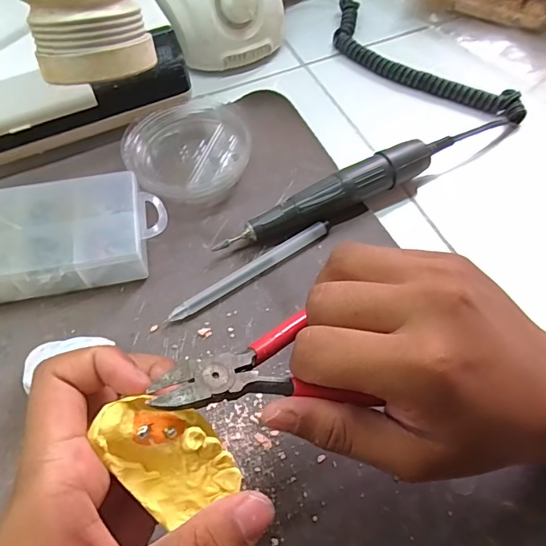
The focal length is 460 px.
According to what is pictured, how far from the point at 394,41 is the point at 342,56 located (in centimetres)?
7.0

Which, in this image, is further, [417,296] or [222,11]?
[222,11]

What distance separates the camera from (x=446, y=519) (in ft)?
0.78

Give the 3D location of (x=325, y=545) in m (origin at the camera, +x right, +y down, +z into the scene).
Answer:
(0.027, 0.139, 0.233)

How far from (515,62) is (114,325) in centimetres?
40.9

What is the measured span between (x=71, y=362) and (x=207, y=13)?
31.7cm

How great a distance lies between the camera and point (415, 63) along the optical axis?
1.468 ft

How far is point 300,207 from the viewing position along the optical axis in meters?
0.31

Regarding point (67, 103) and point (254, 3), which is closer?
point (67, 103)

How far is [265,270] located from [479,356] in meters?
0.17

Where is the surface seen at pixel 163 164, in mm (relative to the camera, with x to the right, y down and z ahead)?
(-83, -82, 343)

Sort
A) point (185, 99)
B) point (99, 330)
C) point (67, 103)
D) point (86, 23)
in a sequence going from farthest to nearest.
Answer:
point (185, 99) > point (67, 103) > point (99, 330) > point (86, 23)

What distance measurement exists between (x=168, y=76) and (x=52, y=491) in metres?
0.29

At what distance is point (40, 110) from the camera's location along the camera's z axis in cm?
32.0

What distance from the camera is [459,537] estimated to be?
0.23m

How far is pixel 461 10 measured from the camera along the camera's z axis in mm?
441

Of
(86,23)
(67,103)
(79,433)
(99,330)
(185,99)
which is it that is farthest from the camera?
(185,99)

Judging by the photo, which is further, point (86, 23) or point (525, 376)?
point (86, 23)

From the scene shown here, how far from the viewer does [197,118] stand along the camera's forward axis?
0.36 metres

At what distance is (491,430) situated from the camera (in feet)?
0.57

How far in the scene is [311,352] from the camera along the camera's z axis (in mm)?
174

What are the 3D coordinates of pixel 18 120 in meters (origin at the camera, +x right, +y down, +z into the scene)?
(-0.177, -0.106, 0.317)

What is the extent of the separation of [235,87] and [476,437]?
34.4 centimetres
